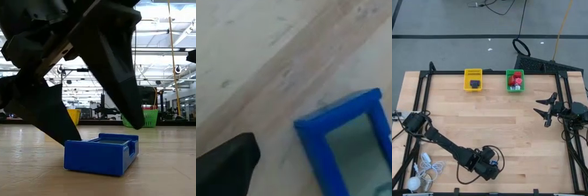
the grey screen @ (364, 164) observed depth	11cm
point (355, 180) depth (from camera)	11cm
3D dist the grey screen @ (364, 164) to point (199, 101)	6cm
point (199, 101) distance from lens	10cm
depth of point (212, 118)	10cm
